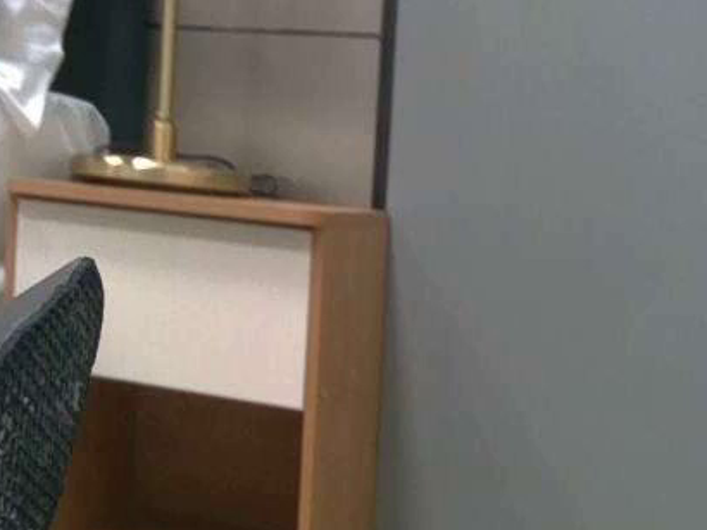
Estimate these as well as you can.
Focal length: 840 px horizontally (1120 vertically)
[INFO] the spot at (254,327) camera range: 0.915 m
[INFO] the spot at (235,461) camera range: 1.246 m
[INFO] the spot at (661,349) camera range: 1.060 m
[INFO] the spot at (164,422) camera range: 1.278 m
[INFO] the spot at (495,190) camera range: 1.117 m
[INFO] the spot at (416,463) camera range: 1.147 m
